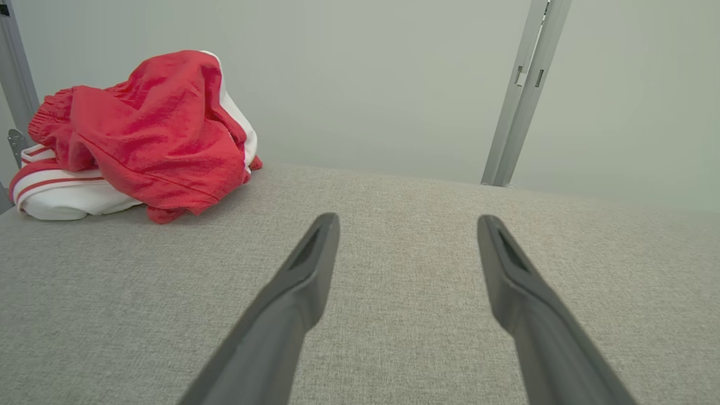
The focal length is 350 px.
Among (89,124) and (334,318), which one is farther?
(89,124)

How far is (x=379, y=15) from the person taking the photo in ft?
2.08

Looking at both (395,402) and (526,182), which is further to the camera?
(526,182)

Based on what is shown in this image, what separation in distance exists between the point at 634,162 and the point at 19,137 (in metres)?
1.33

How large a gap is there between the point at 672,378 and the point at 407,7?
2.127ft

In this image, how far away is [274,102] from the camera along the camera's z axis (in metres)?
0.73

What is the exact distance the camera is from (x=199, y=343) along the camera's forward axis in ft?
0.72

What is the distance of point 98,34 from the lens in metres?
0.68

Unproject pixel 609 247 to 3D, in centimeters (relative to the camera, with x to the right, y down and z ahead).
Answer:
(26.9, 4.8, 34.4)

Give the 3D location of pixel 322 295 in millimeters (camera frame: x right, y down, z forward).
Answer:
(-9, 23, 86)

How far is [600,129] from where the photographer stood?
706 millimetres

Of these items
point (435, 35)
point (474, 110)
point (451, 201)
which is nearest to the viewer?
point (451, 201)

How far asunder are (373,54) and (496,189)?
0.37 metres

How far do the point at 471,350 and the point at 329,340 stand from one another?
9.5cm

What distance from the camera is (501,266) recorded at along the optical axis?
8.0cm

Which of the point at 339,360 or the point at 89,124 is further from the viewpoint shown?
the point at 89,124

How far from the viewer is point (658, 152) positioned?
2.343 ft

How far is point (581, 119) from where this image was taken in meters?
0.70

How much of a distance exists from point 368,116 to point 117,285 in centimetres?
56.1

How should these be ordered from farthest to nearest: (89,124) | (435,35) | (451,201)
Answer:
1. (435,35)
2. (451,201)
3. (89,124)

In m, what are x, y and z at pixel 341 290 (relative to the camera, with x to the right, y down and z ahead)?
(-0.014, 0.067, 0.264)

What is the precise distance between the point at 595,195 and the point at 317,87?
0.69 m

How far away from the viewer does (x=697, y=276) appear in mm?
310
